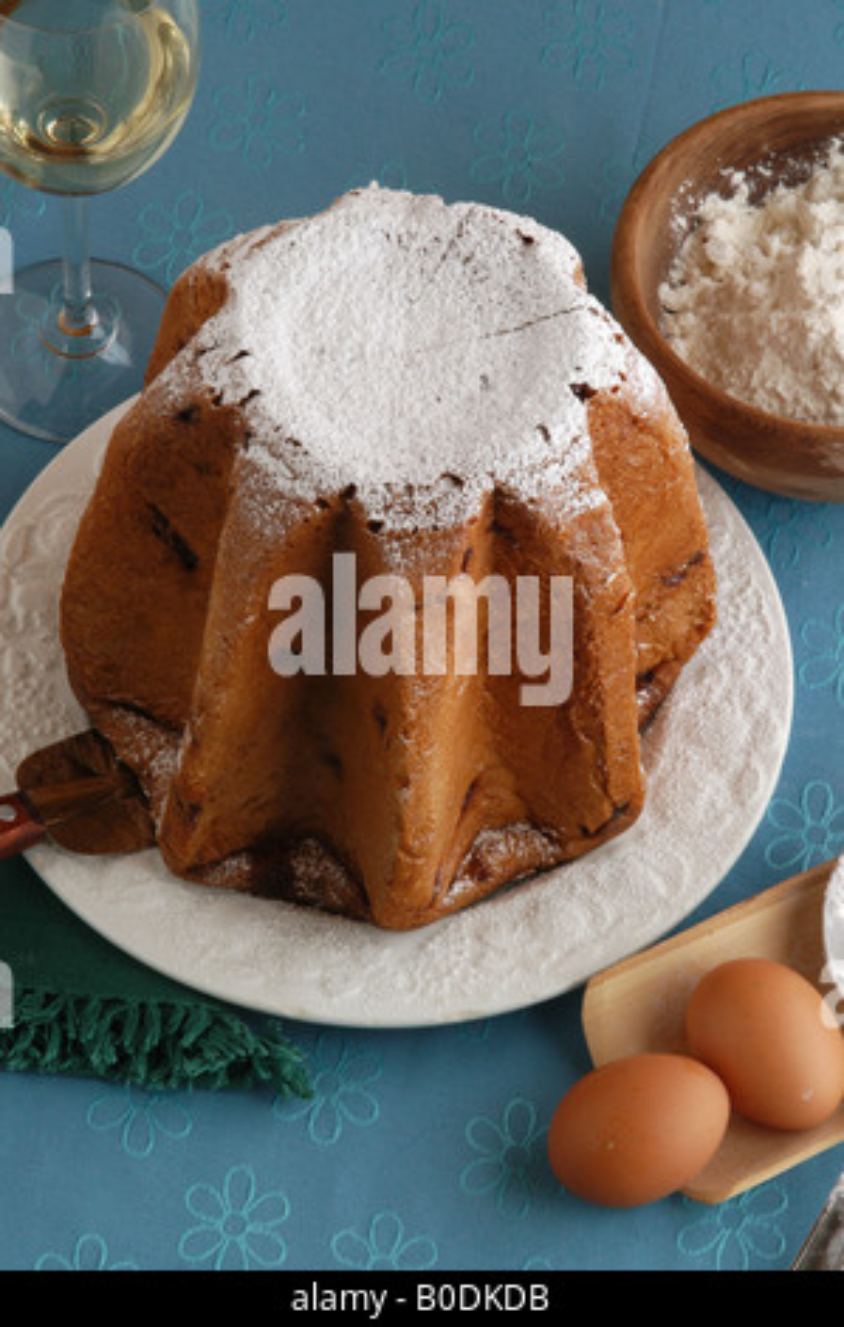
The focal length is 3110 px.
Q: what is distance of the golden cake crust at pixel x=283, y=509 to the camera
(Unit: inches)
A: The depth is 36.2 in.
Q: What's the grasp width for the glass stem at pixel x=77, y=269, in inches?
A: Looks like 0.3 in.
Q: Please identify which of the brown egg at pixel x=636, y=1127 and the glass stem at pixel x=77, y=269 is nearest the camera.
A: That's the brown egg.
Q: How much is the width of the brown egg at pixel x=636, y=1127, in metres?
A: Something like 0.042 m.
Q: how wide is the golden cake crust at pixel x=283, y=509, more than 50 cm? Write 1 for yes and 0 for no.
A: 0
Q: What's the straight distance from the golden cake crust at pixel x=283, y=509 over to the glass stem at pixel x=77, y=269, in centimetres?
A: About 21.9 cm apart.
